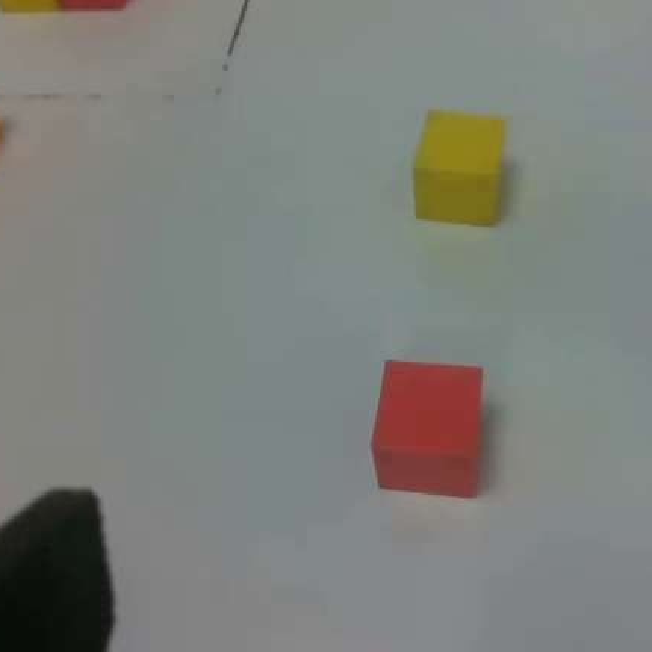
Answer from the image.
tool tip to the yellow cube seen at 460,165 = 13 inches
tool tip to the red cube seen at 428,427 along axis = 8 inches
